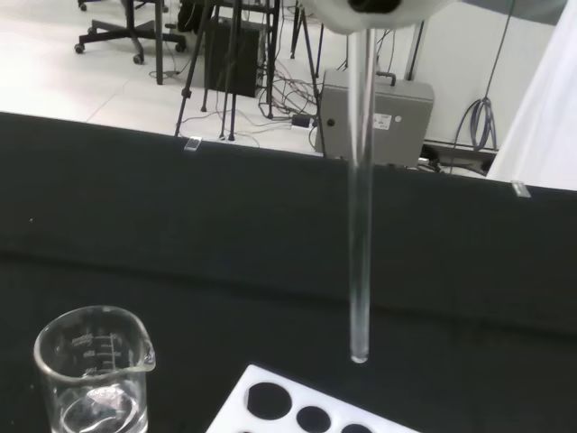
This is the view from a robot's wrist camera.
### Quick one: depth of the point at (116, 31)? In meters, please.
3.26m

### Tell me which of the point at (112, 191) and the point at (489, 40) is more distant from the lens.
the point at (489, 40)

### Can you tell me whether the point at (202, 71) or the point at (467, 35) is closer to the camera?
the point at (467, 35)

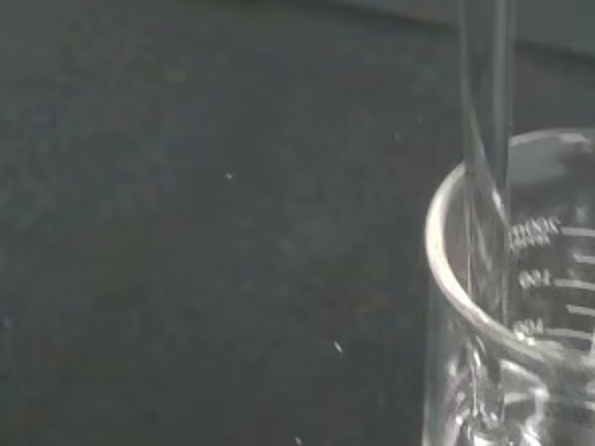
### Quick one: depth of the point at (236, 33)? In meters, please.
0.46m

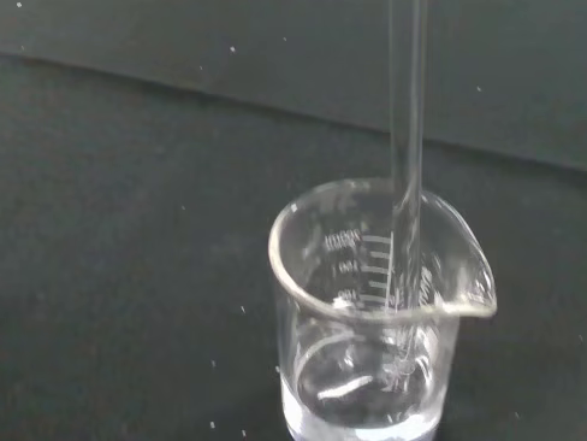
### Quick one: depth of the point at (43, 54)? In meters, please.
0.52m

